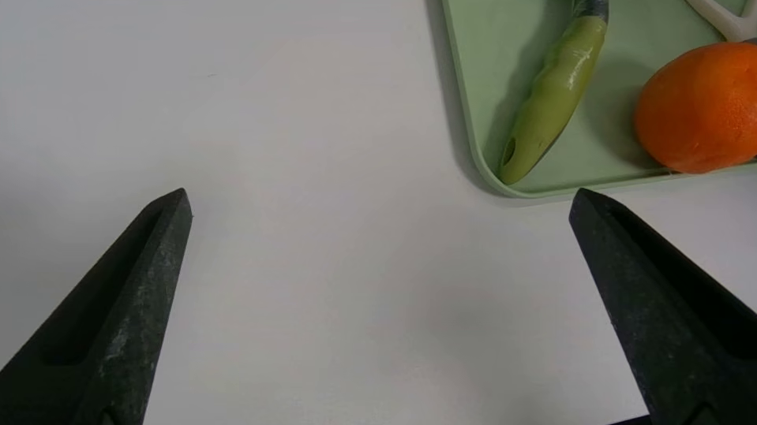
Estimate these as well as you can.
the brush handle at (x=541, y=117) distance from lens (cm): 29.5
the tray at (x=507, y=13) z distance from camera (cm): 33.0
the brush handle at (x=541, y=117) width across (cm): 2.7
